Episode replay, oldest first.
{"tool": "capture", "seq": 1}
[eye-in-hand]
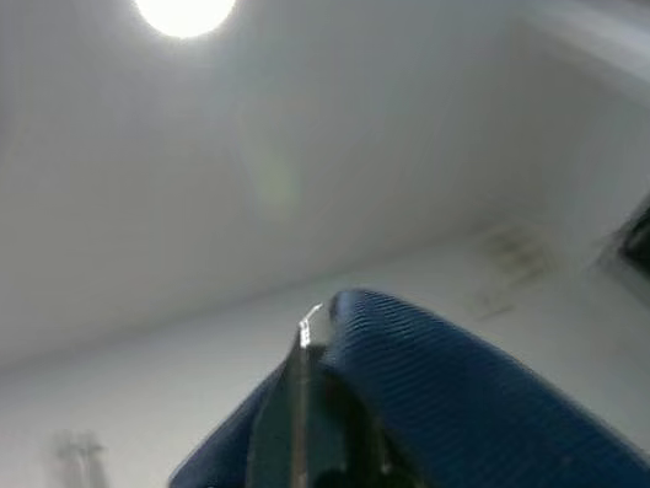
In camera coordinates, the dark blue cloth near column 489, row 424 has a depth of 8.6 cm.
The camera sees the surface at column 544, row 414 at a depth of 8.8 cm.
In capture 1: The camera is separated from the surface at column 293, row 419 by 7.5 cm.
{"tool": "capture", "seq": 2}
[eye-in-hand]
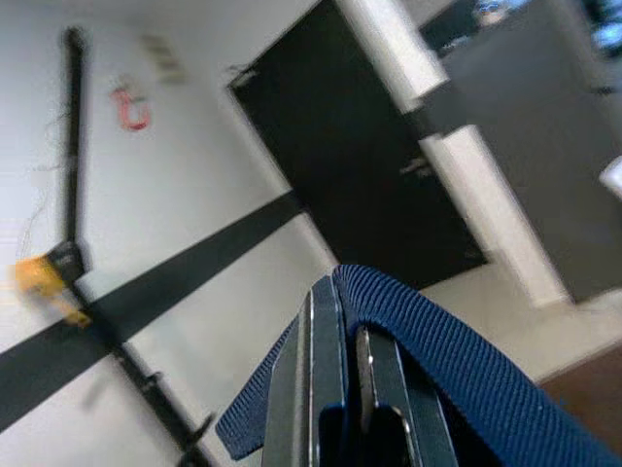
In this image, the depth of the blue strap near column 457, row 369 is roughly 7.6 cm.
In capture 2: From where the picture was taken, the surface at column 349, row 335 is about 7.9 cm away.
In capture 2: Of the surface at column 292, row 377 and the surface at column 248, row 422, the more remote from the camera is the surface at column 248, row 422.
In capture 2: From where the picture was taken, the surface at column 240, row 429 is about 10.3 cm away.
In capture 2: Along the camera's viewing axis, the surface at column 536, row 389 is 7.8 cm out.
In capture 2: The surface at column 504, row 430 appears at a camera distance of 6.9 cm.
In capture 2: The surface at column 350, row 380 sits 6.9 cm from the camera.
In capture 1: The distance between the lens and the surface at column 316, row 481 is 6.7 cm.
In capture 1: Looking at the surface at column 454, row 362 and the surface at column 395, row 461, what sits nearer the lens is the surface at column 395, row 461.
